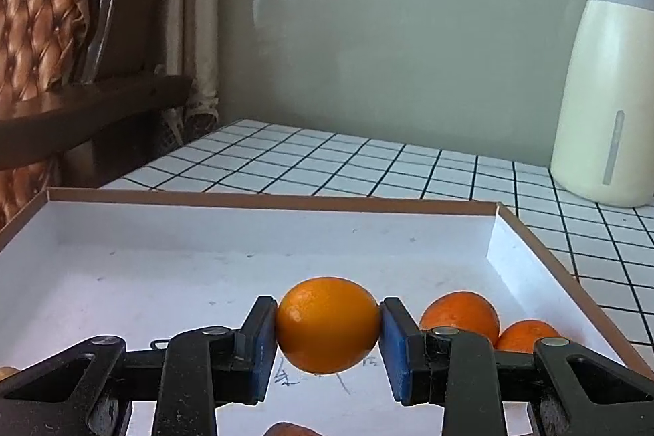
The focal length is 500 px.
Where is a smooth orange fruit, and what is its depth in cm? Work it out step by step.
Position in the image: (328, 323)
Edges: (328, 277), (328, 373)
Apparent span = 373 - 277 = 96 px
True span ~ 2.8 cm
Depth = focal length * true span / apparent span = 500 * 2.8 / 96 = 14.6 cm
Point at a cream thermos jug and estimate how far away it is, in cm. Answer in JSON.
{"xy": [617, 102], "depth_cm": 45.2}
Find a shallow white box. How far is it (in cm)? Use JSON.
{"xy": [142, 269], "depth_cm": 31.7}
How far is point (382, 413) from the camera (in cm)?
21.8
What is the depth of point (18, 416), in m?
0.060
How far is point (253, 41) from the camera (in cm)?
71.2
